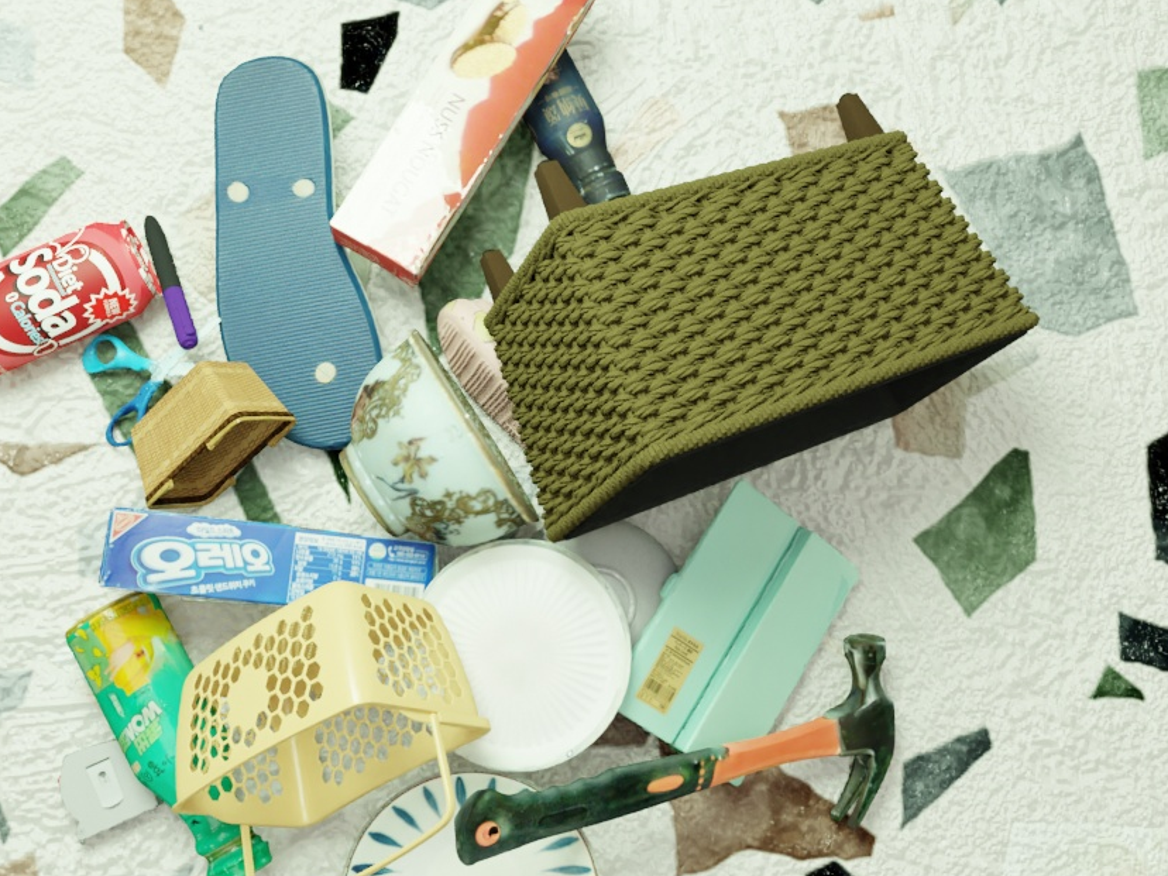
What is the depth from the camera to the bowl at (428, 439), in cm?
90.5
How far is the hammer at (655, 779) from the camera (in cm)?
88.4
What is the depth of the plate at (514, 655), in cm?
89.0
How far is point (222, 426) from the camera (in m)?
0.896
